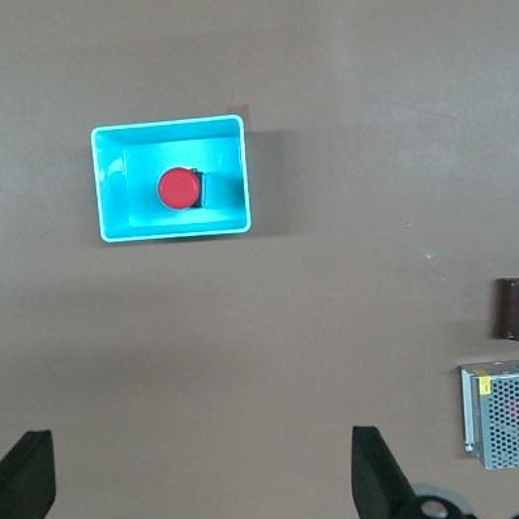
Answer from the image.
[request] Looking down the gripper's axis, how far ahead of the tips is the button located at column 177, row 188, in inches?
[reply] Roughly 12.2 inches
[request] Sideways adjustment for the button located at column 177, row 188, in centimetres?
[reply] 4.5 centimetres left
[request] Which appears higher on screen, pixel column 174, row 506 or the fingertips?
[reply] The fingertips
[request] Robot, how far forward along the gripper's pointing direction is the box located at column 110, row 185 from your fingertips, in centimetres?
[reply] Roughly 35.0 centimetres
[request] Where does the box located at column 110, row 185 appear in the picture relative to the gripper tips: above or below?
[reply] Above
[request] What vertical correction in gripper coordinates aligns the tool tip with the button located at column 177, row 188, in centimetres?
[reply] 9.2 centimetres up
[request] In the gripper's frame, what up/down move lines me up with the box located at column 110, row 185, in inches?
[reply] 3.8 inches up
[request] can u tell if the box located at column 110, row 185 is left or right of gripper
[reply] Left
